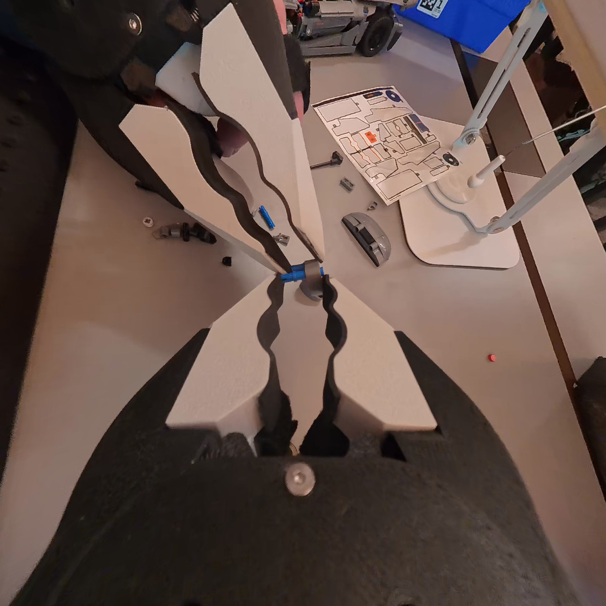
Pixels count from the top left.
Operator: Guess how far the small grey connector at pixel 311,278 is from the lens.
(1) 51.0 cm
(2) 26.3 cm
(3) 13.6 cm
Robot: 3
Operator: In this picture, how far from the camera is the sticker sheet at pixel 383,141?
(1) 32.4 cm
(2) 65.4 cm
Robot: 1
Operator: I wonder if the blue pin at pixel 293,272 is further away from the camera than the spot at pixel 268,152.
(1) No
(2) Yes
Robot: 2
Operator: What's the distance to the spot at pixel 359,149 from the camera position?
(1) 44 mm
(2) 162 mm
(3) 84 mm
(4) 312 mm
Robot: 4
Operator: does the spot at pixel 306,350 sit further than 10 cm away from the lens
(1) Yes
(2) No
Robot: 1
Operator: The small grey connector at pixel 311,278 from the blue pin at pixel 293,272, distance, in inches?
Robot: 0.4 in
